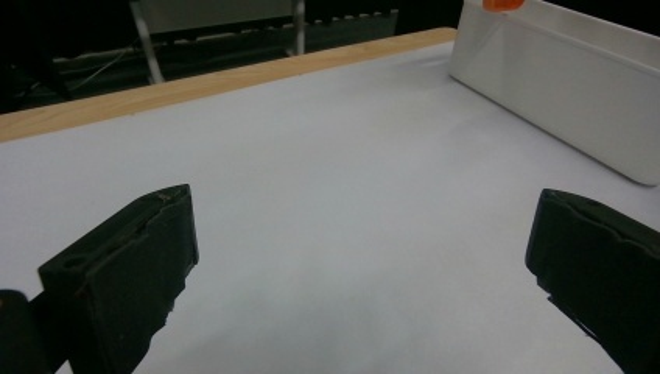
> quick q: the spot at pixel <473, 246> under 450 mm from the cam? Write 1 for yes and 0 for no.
1
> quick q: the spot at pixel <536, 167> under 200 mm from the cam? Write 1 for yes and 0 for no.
0
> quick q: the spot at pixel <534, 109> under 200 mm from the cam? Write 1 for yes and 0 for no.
0
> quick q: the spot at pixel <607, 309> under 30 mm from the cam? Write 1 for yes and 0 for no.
0
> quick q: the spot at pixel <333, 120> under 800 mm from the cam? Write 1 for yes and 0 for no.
1
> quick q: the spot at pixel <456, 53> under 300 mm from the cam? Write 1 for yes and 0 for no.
0
